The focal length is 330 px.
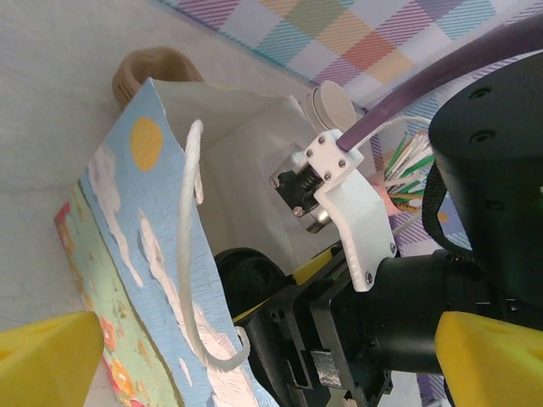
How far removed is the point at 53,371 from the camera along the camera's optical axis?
74mm

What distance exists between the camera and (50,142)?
14.84 inches

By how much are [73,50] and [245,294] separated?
0.41m

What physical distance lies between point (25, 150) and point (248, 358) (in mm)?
346

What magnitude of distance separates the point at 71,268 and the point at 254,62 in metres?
0.51

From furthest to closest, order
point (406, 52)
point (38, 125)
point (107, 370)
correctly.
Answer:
point (406, 52)
point (38, 125)
point (107, 370)

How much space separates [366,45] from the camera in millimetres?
720

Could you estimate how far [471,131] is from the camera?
9.8cm

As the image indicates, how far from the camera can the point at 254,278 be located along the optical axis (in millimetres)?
239

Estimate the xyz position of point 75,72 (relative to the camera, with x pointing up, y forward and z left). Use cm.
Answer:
(16.9, 42.0, 24.4)

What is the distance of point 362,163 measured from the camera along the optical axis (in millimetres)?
831

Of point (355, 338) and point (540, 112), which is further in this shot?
point (355, 338)

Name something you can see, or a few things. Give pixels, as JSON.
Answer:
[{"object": "white handle", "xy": [186, 237]}]

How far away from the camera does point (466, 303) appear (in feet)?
0.45

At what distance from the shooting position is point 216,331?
16.6 centimetres

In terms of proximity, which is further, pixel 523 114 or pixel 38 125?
pixel 38 125

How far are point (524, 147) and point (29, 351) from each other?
0.400ft

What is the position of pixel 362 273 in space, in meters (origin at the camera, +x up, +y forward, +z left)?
(-0.033, 0.158, -0.046)
